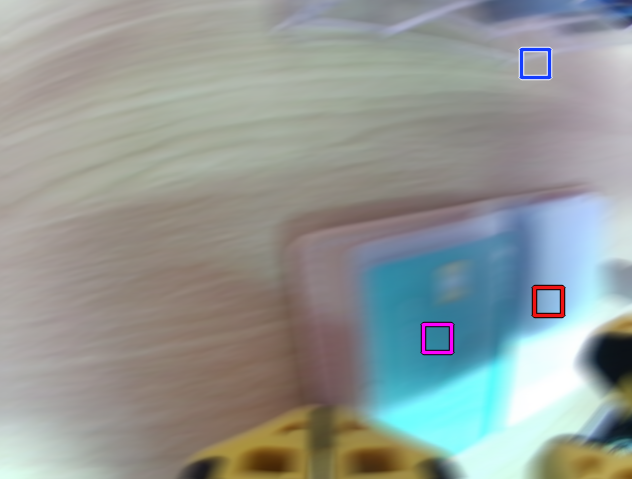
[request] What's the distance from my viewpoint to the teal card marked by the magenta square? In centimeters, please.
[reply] 9.6 cm.
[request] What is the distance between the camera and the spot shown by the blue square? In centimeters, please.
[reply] 11.5 cm.
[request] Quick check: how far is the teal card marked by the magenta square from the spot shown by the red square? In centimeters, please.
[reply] 5.6 cm.
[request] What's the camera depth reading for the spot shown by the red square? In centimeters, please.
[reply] 10.9 cm.
